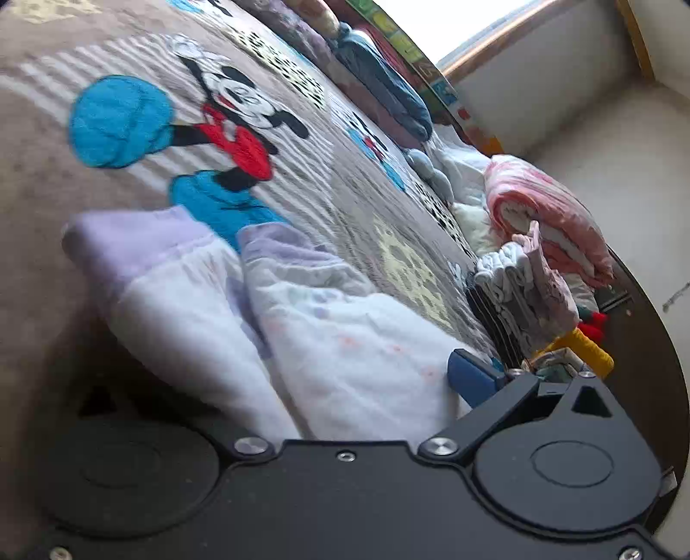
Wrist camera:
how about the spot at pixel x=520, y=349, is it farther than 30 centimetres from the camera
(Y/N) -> Y
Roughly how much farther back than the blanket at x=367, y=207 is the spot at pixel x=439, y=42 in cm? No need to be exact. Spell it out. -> ninety-five centimetres
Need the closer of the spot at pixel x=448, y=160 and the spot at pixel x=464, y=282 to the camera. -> the spot at pixel x=464, y=282
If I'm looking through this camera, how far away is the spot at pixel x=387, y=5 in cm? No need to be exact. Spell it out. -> one hundred nineteen centimetres
